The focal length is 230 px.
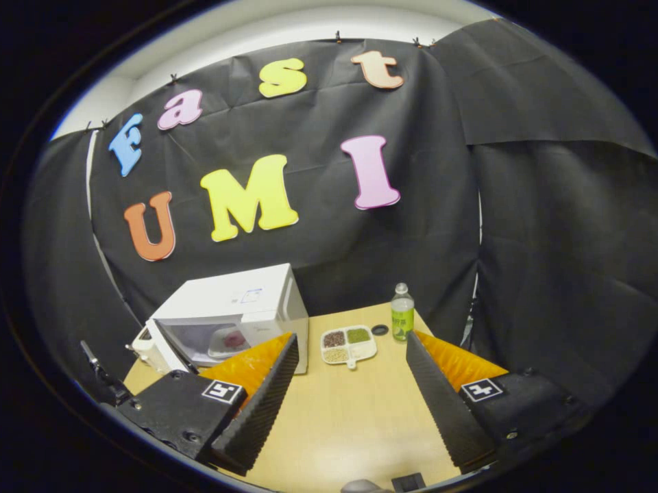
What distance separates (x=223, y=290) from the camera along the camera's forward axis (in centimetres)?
56.3

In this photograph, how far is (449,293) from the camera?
0.93 metres

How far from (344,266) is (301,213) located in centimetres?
28.0

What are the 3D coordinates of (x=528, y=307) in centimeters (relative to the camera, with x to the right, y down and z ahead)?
(80.6, 28.1, 57.4)

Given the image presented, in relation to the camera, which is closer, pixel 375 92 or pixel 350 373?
pixel 350 373

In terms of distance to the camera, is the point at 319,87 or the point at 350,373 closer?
the point at 350,373

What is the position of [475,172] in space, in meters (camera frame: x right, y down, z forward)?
(0.652, -0.387, 0.774)

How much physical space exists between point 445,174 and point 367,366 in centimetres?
84.5

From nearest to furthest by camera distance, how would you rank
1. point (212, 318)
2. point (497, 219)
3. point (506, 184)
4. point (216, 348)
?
point (212, 318) → point (216, 348) → point (506, 184) → point (497, 219)

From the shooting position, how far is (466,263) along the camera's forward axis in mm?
886

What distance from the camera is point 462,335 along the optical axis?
3.517 ft

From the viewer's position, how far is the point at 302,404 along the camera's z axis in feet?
1.21

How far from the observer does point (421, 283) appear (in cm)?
88.7

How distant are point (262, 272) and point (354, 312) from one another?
1.150ft

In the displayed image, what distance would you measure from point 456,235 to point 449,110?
66.3cm

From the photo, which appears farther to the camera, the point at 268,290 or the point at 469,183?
the point at 469,183

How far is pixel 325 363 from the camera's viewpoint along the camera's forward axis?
1.643 feet

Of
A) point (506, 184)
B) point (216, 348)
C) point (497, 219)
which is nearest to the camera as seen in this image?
point (216, 348)

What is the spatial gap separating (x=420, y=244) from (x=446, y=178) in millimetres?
343

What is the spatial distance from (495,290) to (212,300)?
1.14 m

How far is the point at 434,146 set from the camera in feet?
2.43

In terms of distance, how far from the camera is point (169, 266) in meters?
0.72

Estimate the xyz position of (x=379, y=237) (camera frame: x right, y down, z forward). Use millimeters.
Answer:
(192, -38, 819)
